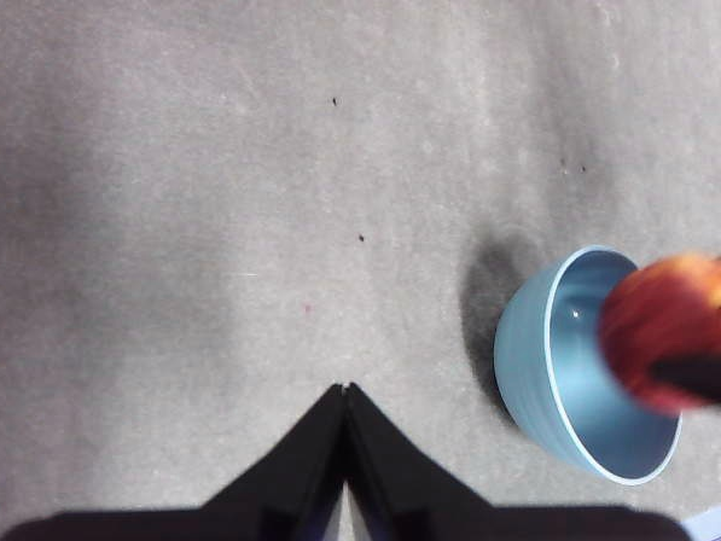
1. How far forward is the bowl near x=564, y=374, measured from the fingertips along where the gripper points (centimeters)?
19.1
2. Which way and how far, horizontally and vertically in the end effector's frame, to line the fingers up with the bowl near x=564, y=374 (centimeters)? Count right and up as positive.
13.3, -9.4
